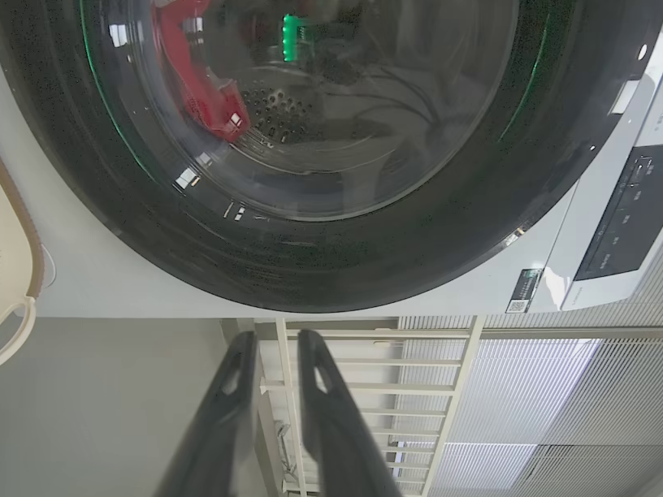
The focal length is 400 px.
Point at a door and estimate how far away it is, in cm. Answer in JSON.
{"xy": [147, 213], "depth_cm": 38.3}
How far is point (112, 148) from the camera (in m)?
0.354
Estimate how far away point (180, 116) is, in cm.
38.2
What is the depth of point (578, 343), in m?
1.711
